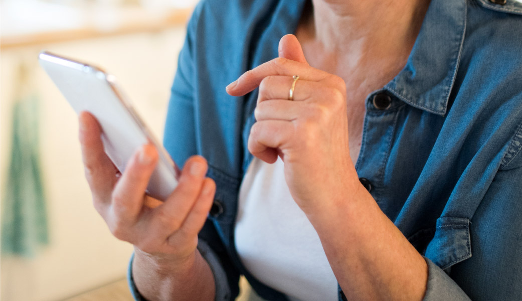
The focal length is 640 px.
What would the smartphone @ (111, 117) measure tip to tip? about 140 mm
